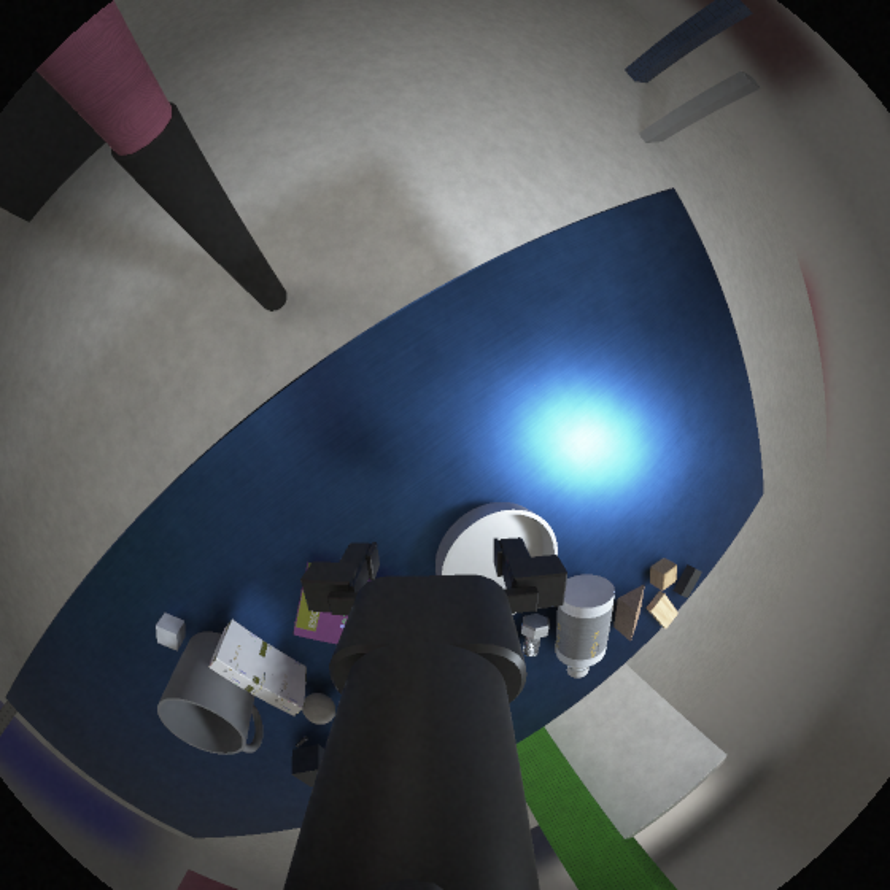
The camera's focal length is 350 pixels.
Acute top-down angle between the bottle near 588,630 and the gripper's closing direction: 85°
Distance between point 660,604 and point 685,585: 5.9 centimetres
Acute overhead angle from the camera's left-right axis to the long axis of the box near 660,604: 44°
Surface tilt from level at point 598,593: 90°
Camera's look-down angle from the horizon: 73°
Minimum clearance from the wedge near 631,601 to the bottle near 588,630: 5.3 centimetres
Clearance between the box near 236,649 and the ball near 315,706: 2.6 centimetres
